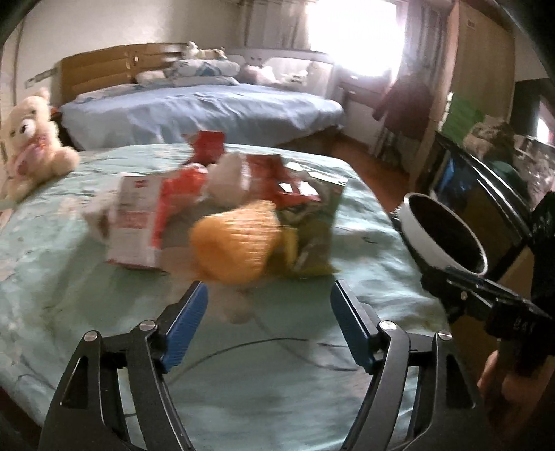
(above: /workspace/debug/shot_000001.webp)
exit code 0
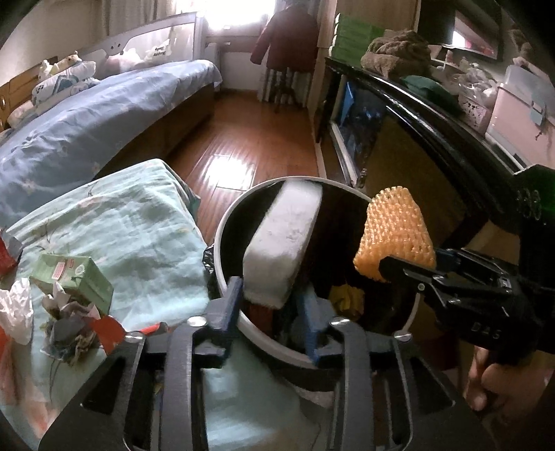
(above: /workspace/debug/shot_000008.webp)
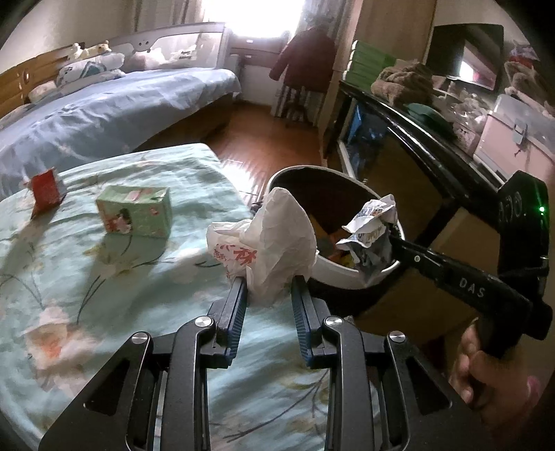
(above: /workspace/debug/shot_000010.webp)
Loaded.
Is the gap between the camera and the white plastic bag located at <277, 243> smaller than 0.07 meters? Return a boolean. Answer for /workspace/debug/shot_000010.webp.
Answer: False
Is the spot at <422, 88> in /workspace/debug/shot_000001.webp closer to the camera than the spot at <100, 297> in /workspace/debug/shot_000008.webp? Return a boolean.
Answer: False
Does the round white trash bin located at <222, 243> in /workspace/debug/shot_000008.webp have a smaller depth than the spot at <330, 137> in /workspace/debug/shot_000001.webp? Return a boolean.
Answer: True
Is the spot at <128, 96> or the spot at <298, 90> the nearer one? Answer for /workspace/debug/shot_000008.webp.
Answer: spot at <128, 96>
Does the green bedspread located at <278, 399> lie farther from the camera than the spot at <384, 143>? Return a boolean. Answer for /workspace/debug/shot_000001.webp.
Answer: False
